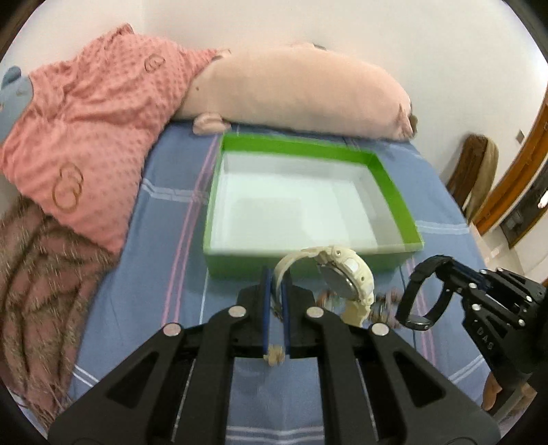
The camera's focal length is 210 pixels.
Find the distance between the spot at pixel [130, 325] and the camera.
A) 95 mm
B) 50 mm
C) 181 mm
C
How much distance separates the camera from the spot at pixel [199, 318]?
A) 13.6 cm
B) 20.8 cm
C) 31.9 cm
B
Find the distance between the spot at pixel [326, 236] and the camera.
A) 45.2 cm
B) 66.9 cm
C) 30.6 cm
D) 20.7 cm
C
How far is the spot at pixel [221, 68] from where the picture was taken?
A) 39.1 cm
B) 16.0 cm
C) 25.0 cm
A
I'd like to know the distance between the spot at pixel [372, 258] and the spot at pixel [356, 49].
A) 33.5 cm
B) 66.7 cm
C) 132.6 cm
B
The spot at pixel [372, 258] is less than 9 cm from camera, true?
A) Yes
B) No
B
